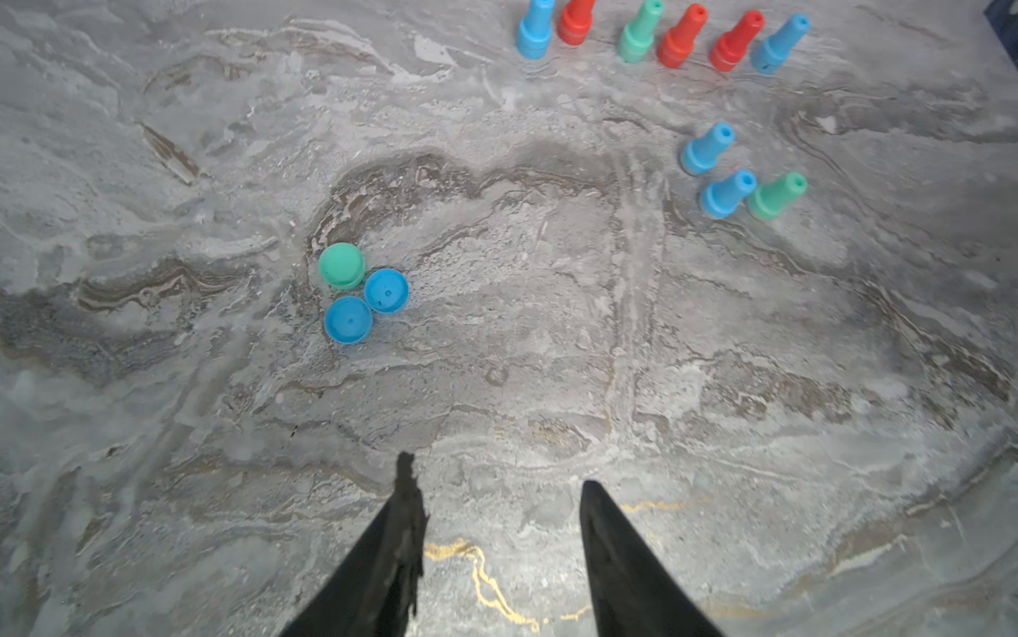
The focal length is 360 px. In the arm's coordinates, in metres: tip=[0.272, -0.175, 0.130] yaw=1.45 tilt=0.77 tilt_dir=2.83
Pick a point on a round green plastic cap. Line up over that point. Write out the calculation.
Round green plastic cap: pixel (341, 261)
Going straight down, the gripper lands at: (464, 453)
Offset right in the picture ≈ -0.078 m
Offset up in the picture ≈ 0.104 m
Picture right, in the arm's axes = (cos(yaw), sin(yaw)) = (cos(1.45), sin(1.45)) = (0.121, 0.993)
Picture up, in the arm's axes = (-sin(yaw), cos(yaw)) = (-0.993, 0.121)
Move = offset right * picture right + offset up * picture up = -0.078 * (0.121, 0.993) + 0.104 * (-0.993, 0.121) = (-0.113, -0.065) m
Goal = tip + move = (0.272, -0.175) + (-0.113, -0.065) = (0.159, -0.240) m
Length of the move = sqrt((-0.113)^2 + (-0.065)^2) = 0.130 m
Lined up before the move (within 0.02 m)? 0.130 >= 0.02, so no
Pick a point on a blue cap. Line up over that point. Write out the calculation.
Blue cap: pixel (348, 315)
Going straight down, the gripper lands at: (464, 453)
Offset right in the picture ≈ -0.071 m
Offset up in the picture ≈ 0.074 m
Picture right, in the arm's axes = (cos(yaw), sin(yaw)) = (cos(1.45), sin(1.45)) = (0.121, 0.993)
Picture up, in the arm's axes = (-sin(yaw), cos(yaw)) = (-0.993, 0.121)
Move = offset right * picture right + offset up * picture up = -0.071 * (0.121, 0.993) + 0.074 * (-0.993, 0.121) = (-0.082, -0.062) m
Goal = tip + move = (0.272, -0.175) + (-0.082, -0.062) = (0.190, -0.237) m
Length of the move = sqrt((-0.082)^2 + (-0.062)^2) = 0.103 m
Lined up before the move (within 0.02 m)? 0.103 >= 0.02, so no
